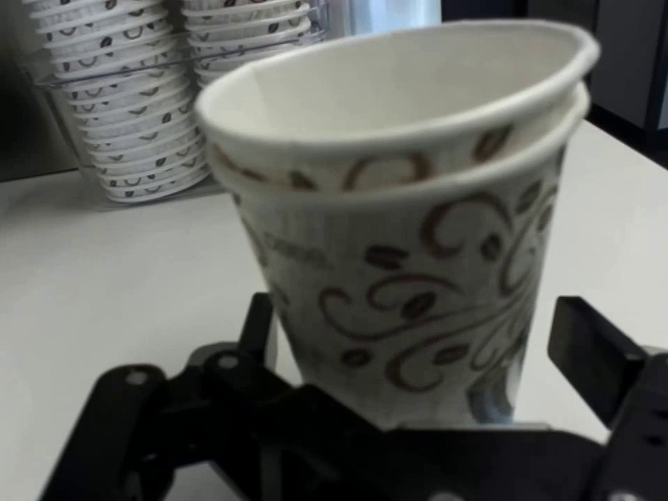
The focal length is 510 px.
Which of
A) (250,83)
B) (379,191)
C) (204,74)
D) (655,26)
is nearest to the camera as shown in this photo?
(379,191)

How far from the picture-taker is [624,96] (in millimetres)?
2023

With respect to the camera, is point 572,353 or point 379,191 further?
point 572,353

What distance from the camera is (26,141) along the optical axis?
474mm

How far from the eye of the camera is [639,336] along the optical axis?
0.206m

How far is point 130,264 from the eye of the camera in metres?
0.317

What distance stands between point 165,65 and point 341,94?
0.827ft

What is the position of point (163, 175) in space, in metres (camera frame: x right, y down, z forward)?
(-0.127, -0.057, 0.378)

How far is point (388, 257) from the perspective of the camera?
9.0 centimetres

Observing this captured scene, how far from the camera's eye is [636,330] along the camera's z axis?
0.683 ft

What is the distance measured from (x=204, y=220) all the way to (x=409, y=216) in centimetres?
28.7

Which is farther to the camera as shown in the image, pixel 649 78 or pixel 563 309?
pixel 649 78

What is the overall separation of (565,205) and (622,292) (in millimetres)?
84

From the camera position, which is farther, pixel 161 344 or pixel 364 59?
pixel 161 344

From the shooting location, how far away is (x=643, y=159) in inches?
13.20

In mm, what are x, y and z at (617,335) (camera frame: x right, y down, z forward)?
(72, 21, 132)

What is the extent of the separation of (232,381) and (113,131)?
304 mm

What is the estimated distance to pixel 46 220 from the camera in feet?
1.307

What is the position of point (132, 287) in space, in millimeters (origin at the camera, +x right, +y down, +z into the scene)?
(-117, 22, 292)

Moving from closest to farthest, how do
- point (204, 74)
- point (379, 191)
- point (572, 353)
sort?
1. point (379, 191)
2. point (572, 353)
3. point (204, 74)

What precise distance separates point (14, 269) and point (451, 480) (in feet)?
1.145

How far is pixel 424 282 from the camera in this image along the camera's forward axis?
95 mm

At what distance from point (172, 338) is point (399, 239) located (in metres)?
0.189
